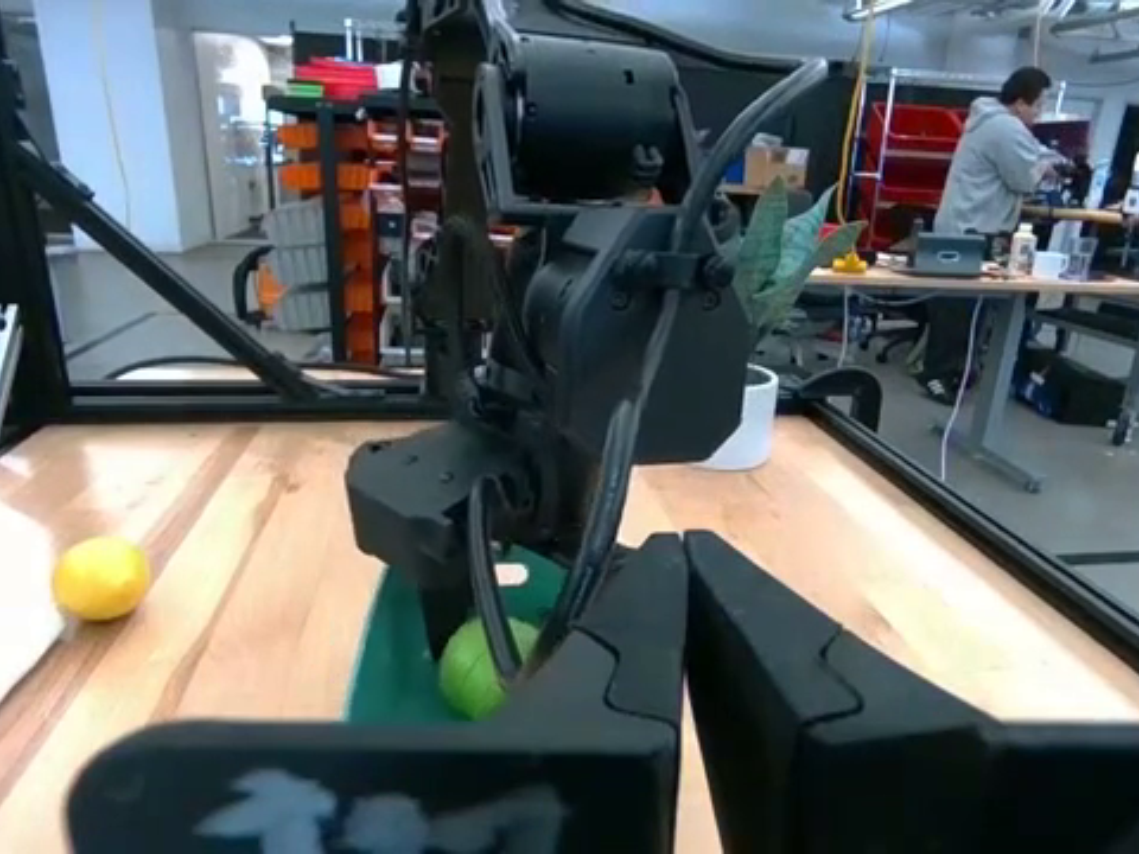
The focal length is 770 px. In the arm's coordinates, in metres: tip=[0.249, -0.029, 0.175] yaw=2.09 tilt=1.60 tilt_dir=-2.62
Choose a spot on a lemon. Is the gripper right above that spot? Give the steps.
Lemon: at (103, 577)
Spot straight below the gripper: below the image
Gap right in the image ≈ -0.262 m
Gap up in the image ≈ 0.249 m
Image right, in the arm's axes = (cos(yaw), sin(yaw)) = (cos(2.09), sin(2.09)) = (-0.496, 0.868)
Image up, in the arm's axes = (-sin(yaw), cos(yaw)) = (-0.868, -0.496)
Move = gap right · image right + gap up · image up = -0.262 · (-0.496, 0.868) + 0.249 · (-0.868, -0.496) = (-0.086, -0.351) m
Target = tip + move = (0.249, -0.029) + (-0.086, -0.351) = (0.163, -0.380) m
Length of the move = √((-0.086)² + (-0.351)²) = 0.361 m
Lined up (within 0.02 m)? 0.361 ≥ 0.02, so no
